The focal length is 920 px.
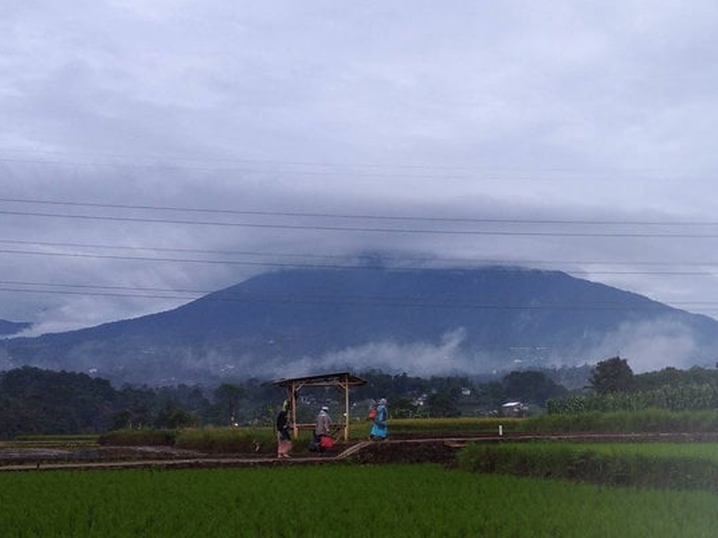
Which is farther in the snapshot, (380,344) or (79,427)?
(79,427)

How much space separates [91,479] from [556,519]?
13130 mm

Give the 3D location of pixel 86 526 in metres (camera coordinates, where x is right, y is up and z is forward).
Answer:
(-4.07, -3.88, 14.11)

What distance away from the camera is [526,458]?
2286 cm

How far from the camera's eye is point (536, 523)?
13068mm

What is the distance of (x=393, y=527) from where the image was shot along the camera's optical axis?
1308 cm

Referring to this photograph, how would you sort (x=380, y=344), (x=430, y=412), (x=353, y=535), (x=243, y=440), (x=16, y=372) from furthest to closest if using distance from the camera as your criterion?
(x=243, y=440)
(x=16, y=372)
(x=430, y=412)
(x=380, y=344)
(x=353, y=535)

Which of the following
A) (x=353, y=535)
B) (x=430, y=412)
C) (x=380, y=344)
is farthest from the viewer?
(x=430, y=412)

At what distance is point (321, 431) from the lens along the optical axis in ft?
87.9

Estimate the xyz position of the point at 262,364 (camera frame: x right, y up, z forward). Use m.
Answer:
(-1.76, -1.76, 17.01)

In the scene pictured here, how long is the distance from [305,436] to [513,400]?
16.1 meters

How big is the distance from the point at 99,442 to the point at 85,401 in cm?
739

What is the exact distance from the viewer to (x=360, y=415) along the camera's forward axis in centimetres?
2636

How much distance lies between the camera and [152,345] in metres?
19.2

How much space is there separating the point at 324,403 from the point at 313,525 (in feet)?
42.0

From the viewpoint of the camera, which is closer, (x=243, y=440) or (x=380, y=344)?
(x=380, y=344)

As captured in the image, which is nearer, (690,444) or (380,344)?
(380,344)

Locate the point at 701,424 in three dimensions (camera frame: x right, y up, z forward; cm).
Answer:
(793, -362, 2066)

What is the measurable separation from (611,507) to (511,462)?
883 centimetres

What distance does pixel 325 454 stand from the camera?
27.9 m

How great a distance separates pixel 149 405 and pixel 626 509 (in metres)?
20.8

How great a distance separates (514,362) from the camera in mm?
12144

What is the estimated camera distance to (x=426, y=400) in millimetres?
19226
